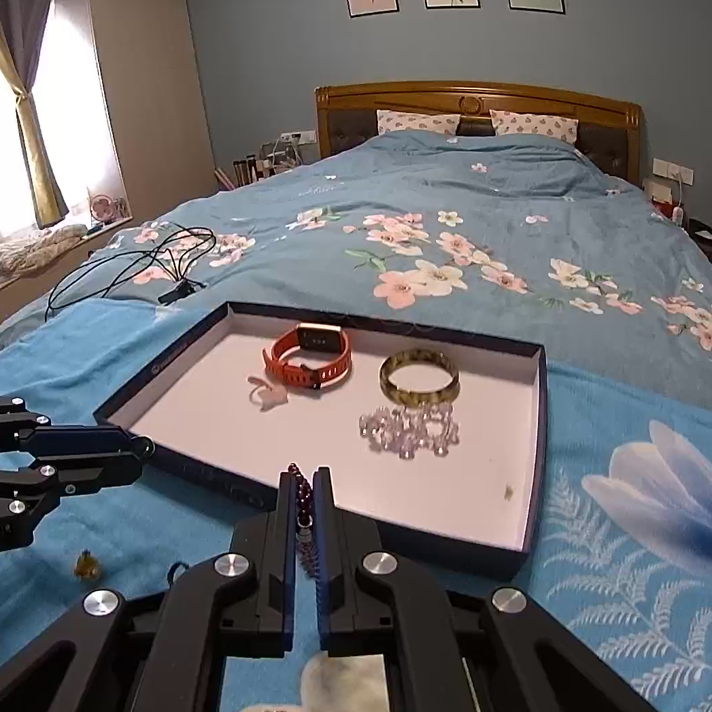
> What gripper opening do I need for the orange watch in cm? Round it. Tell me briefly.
Best guess: 7 cm.
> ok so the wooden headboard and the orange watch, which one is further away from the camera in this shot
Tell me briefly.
The wooden headboard, I'd say.
